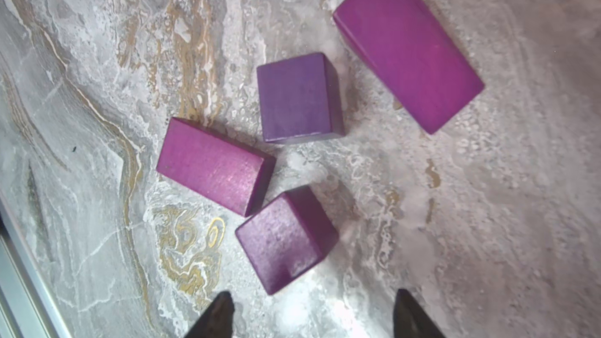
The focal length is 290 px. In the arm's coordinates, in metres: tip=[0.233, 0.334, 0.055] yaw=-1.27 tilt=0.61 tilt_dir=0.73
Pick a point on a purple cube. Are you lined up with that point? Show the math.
Purple cube: at (285, 238)
Spot straight below the gripper: (335, 266)
Error right in the picture ≈ -0.015 m
Error up in the picture ≈ 0.017 m
Picture right, in the arm's axes = (cos(yaw), sin(yaw)) = (cos(-1.27), sin(-1.27)) = (0.296, -0.955)
Picture up, in the arm's axes = (-sin(yaw), cos(yaw)) = (0.955, 0.296)
Move = error right × picture right + error up × picture up = -0.015 × (0.296, -0.955) + 0.017 × (0.955, 0.296) = (0.012, 0.019) m
Target = tip + move = (0.233, 0.334) + (0.012, 0.019) = (0.245, 0.353) m
Length of the move = √(0.012² + 0.019²) = 0.022 m
Lined up (within 0.02 m)? 0.022 ≥ 0.02, so no
